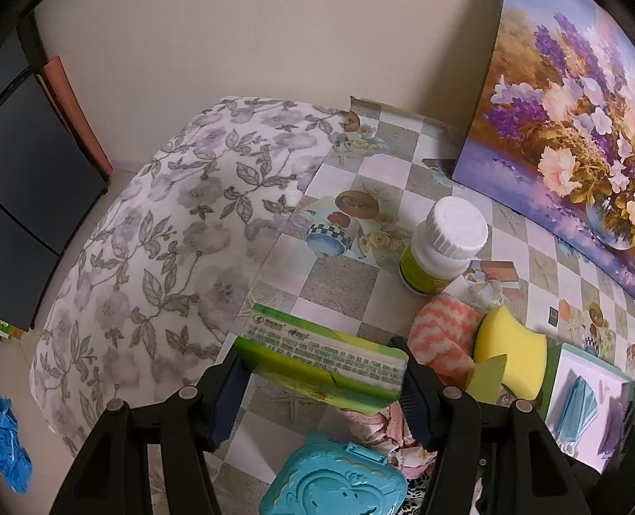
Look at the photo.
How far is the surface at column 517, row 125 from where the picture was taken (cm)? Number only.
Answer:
23.4
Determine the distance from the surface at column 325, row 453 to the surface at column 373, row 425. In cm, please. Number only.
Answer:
4.6
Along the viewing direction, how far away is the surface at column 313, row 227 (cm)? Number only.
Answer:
29.9
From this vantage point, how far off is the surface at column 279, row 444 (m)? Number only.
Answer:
0.191
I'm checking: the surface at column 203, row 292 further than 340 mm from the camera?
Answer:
No
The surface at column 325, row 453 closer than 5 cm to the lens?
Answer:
No
